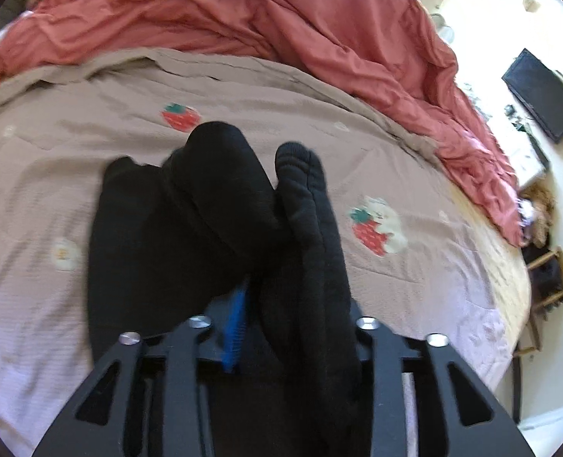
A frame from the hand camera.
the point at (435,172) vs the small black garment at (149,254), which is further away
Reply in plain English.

That's the point at (435,172).

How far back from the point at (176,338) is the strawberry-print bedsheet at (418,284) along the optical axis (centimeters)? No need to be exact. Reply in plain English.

About 21 cm further away.

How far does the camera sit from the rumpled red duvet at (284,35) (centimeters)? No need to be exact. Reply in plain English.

About 34 cm.

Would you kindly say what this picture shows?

It shows a black gripper at a piece of black fabric on a pale bed with a strawberry print.

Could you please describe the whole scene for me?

A black gripper reaches in from the bottom of the view towards a piece of black fabric lying on a pale bedsheet printed with strawberries. A rumpled red cover is pushed along the far side of the bed. Some blurry household items are visible in the background on the right.

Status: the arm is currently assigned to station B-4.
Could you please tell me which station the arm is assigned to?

Station B-4

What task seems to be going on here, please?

Handling or folding black fabric

